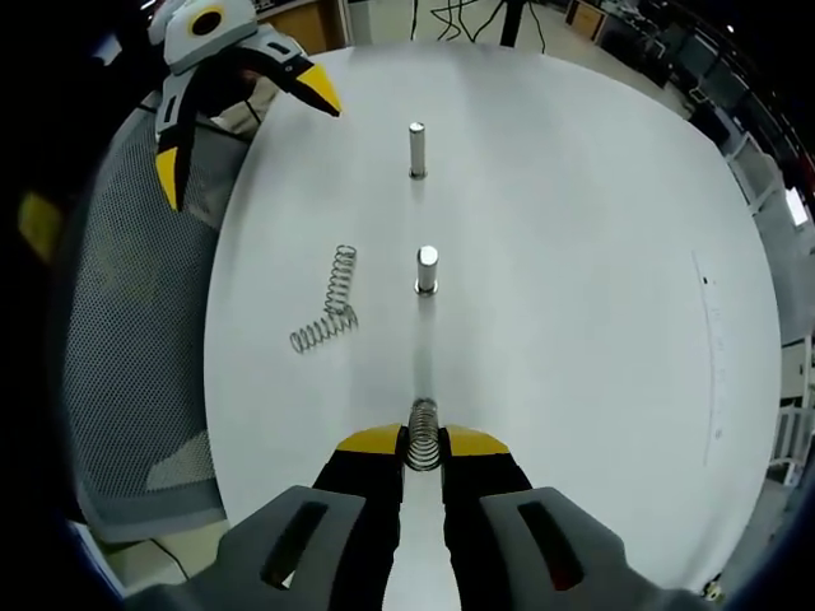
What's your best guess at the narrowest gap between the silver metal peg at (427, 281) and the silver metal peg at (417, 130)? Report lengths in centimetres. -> 9.8
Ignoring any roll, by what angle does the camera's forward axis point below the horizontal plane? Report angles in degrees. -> 76
